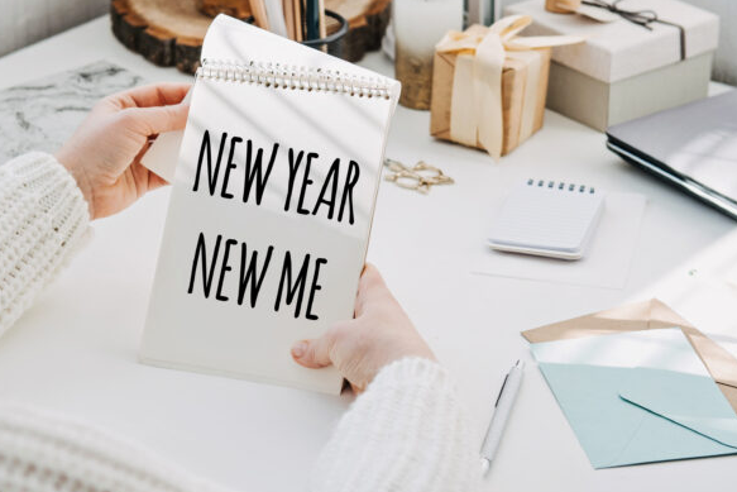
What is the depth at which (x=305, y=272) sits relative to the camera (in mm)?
897

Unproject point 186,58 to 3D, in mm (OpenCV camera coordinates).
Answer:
(-213, -219, 1333)

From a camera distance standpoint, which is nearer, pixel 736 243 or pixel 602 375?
pixel 602 375

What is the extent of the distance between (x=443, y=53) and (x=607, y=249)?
0.28 m

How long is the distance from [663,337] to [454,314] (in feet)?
0.54

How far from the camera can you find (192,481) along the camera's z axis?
2.01 feet

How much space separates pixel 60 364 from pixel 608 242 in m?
0.49

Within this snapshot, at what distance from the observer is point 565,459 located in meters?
0.81

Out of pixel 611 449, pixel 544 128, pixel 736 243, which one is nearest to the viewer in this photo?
pixel 611 449

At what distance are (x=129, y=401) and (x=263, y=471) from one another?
0.13m

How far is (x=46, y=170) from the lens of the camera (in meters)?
0.95

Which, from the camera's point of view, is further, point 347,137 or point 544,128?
point 544,128

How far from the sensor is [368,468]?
722 mm

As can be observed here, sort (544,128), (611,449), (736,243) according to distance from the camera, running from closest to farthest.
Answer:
(611,449) < (736,243) < (544,128)

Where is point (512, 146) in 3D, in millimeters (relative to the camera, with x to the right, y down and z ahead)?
(150, -104, 1208)

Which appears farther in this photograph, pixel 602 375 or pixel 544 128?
pixel 544 128

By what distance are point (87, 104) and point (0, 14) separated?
273 millimetres

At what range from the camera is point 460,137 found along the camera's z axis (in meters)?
1.21

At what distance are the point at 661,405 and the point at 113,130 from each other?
0.50m

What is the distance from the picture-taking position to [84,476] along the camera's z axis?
1.85ft

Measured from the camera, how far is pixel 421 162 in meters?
1.18

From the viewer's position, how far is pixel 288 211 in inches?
35.6

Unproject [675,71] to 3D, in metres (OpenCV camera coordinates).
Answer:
(0.33, -0.19, 1.25)
